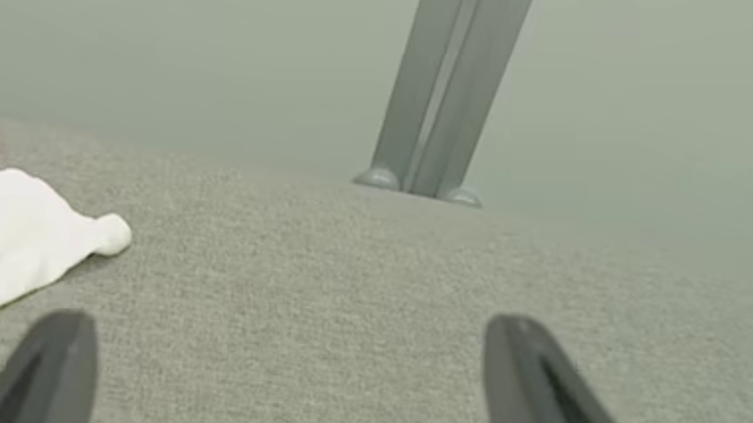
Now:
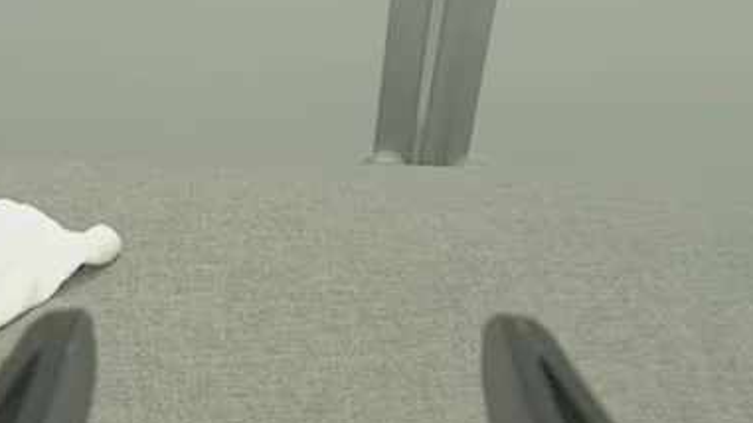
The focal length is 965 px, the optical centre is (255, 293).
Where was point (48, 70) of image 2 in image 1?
[61, 33]
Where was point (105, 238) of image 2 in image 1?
[116, 228]
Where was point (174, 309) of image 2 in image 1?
[179, 314]
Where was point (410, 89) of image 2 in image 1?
[415, 115]
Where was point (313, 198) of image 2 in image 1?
[323, 218]
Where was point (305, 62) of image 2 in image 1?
[319, 69]
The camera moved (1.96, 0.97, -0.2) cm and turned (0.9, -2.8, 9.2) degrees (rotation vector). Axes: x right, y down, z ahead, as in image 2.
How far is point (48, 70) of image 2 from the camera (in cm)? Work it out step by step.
Same point in image 1: (61, 33)
Lens distortion: small
Without the rotation = (61, 33) rotated by (-0.9, 2.8, -9.2) degrees = (73, 82)
Parallax in x = 73 - 48 = 25 px
Pixels from centre = 73 - 255 = -182 px
Depth = (focal length · move right - pixels from centre · move ahead) / parallax = (965 · 1.96 - (-182) · (-0.2)) / 25 = (1891.4 - 36.4) / 25 = 1855 / 25 = 74.2 cm
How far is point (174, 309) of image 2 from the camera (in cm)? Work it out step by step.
Same point in image 1: (179, 314)
Lens distortion: small
Without the rotation = (179, 314) rotated by (-0.9, 2.8, -9.2) degrees = (232, 337)
Parallax in x = 232 - 174 = 58 px
Pixels from centre = 232 - 255 = -23 px
Depth = (focal length · move right - pixels from centre · move ahead) / parallax = (965 · 1.96 - (-23) · (-0.2)) / 58 = (1891.4 - 4.6) / 58 = 1886.8 / 58 = 32.5 cm
